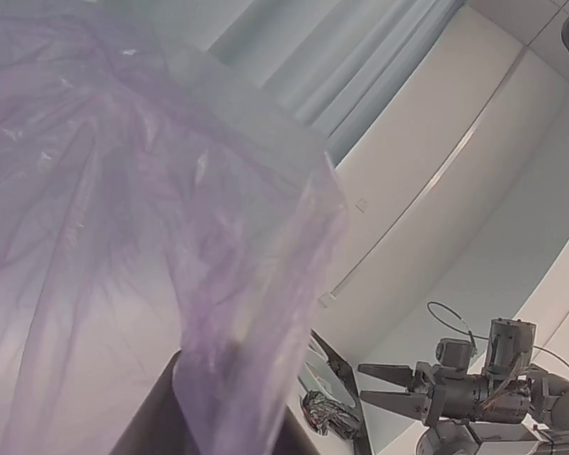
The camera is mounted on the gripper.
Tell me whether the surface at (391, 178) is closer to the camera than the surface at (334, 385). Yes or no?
no
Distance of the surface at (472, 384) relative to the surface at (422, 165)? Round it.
approximately 2.3 metres
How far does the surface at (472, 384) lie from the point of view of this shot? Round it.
approximately 0.4 metres
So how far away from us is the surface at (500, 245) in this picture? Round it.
approximately 2.1 metres
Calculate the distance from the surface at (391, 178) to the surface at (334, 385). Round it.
approximately 1.4 metres
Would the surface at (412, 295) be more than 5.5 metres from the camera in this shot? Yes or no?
no
